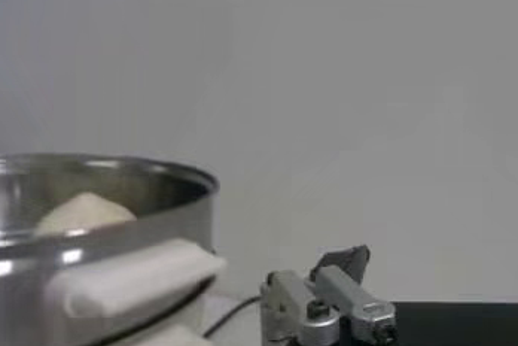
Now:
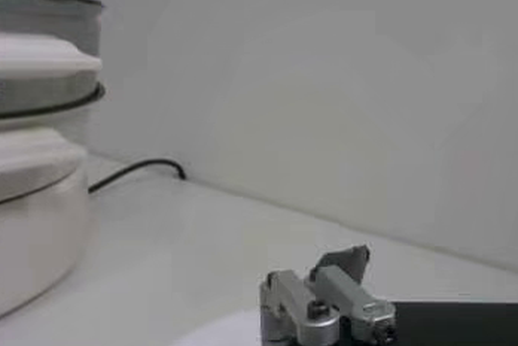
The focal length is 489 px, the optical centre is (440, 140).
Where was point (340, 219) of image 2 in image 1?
out of view
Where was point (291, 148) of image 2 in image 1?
[385, 276]
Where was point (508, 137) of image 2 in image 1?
out of view
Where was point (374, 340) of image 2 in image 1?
on the gripper
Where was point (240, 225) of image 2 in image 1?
out of view
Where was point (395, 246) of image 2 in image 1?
out of view
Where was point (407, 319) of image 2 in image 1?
on the gripper
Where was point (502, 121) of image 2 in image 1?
out of view
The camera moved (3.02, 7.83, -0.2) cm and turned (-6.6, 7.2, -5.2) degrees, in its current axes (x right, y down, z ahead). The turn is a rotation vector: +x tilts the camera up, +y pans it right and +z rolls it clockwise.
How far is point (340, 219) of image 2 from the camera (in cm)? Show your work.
Match in image 1: out of view, so can't triangulate
Depth ≈ 60.5 cm
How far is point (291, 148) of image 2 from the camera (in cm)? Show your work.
Match in image 1: (385, 276)
Lens distortion: small
Without the rotation = (385, 276) rotated by (6.6, -7.2, 5.2) degrees = (314, 211)
Shift in y = 211 − 148 = 63 px
Pixels from centre = 211 − 140 = 71 px
Depth = (focal length × move down − pixels from centre × move ahead) ÷ shift = (489 × 7.83 − 71 × (-0.2)) ÷ 63 = (3828.87 − (-14.2)) ÷ 63 = 3843.07 ÷ 63 = 61.0 cm
